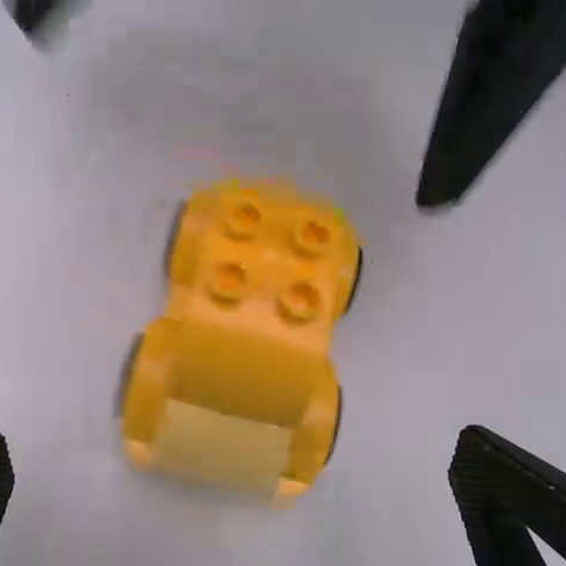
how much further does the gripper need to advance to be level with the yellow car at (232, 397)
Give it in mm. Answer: 14 mm
